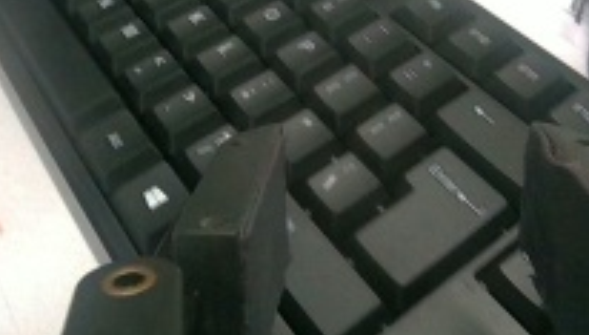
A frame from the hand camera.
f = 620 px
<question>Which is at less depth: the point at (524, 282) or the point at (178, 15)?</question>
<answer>The point at (524, 282).</answer>
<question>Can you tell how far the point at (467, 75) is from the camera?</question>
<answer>17 centimeters.</answer>
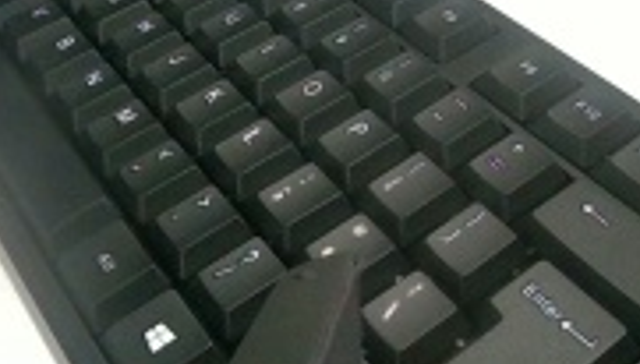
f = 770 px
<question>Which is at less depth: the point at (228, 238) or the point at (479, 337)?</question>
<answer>The point at (479, 337).</answer>
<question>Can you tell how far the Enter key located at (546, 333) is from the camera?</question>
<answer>13 centimeters.</answer>
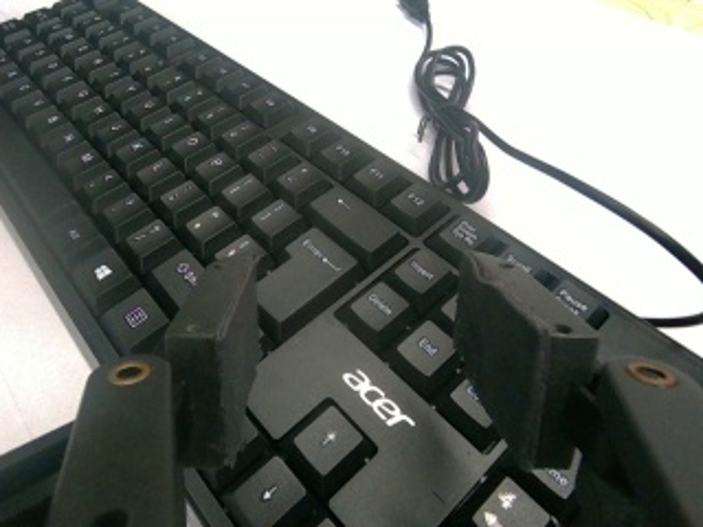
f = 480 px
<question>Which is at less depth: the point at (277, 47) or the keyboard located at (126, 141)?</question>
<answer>The keyboard located at (126, 141).</answer>
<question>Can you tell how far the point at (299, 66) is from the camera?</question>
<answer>27 centimeters.</answer>
